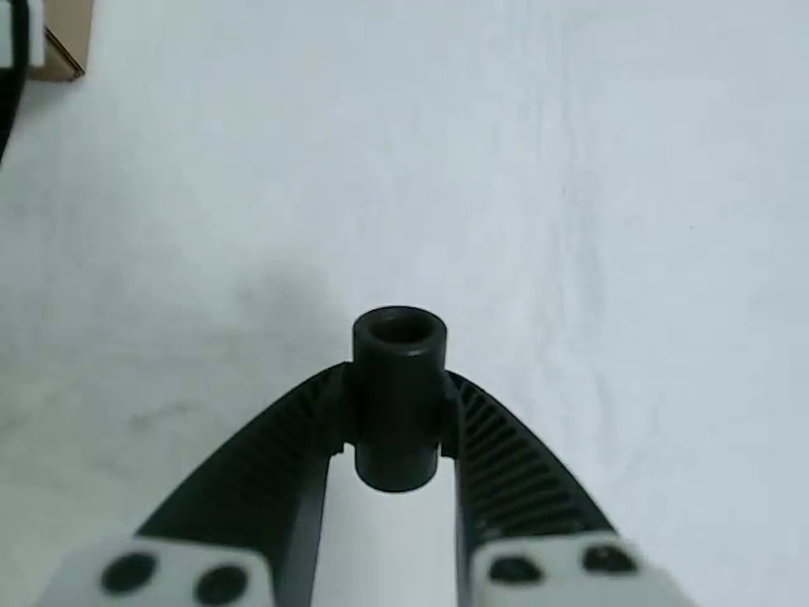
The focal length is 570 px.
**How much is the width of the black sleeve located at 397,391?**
2.2 centimeters

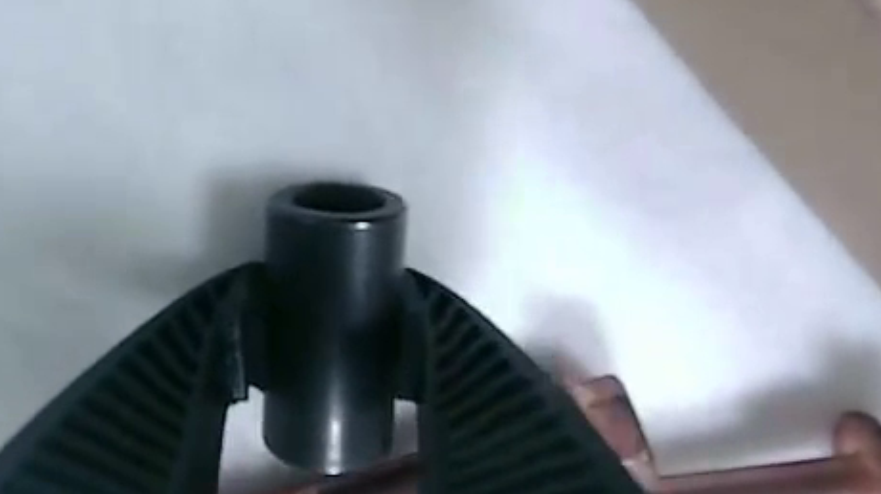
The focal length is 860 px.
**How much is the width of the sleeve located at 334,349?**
2.0 centimeters

